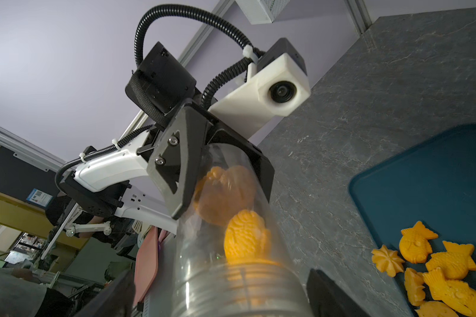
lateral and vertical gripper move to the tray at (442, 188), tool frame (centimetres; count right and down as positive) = [36.0, 8.3]
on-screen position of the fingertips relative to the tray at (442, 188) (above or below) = below
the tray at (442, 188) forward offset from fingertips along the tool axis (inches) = 8.6
